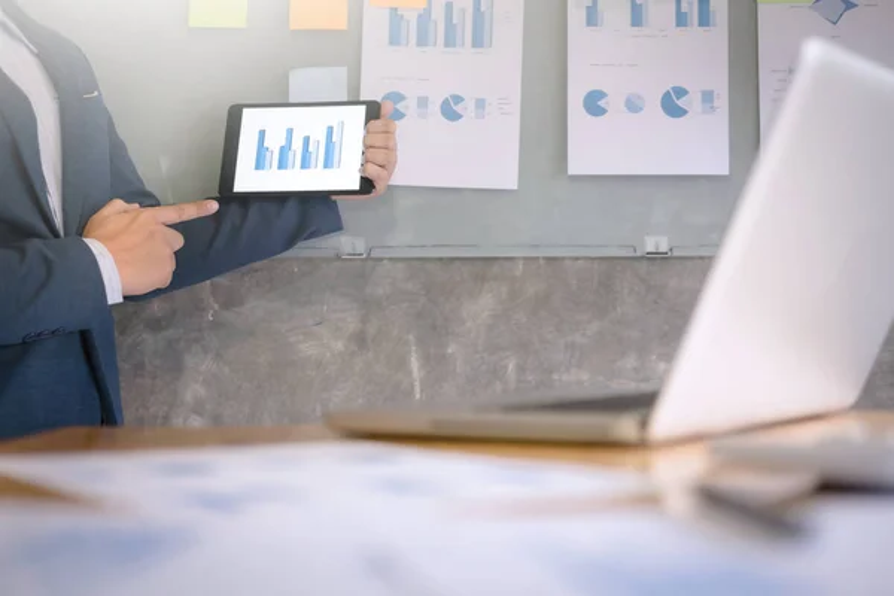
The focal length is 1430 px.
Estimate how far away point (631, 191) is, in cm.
202.9
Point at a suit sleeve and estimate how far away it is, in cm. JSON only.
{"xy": [228, 225], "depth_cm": 193.8}
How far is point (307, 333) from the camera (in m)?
2.008
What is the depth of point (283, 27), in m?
2.031
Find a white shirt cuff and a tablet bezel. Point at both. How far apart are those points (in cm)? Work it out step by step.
White shirt cuff: pixel (108, 271), depth ≈ 169.9 cm
Tablet bezel: pixel (234, 151), depth ≈ 195.2 cm
Offset in the image plane ≈ 20.3 cm
Depth offset = 195.2 - 169.9 = 25.3 cm
Distance = √(offset in the image plane² + depth offset²) = √(20.3² + 25.3²) = 32.4 cm
